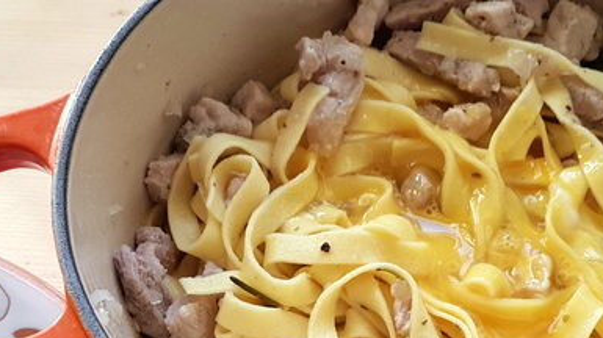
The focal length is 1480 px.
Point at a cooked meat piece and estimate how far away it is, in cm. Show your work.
Pixel: (340, 86)
Endpoints: (329, 154), (332, 35)
Span in pixels = √((332 − 329)² + (154 − 35)²) = 119 px
True span ≈ 4.4 cm
Depth = focal length × true span ÷ span in pixels = 1480 × 4.4 ÷ 119 = 54.7 cm
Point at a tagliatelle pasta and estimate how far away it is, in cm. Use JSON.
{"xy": [465, 299], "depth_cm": 53.5}
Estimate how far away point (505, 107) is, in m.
0.575
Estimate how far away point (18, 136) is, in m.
0.464
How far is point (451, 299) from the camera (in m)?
0.537
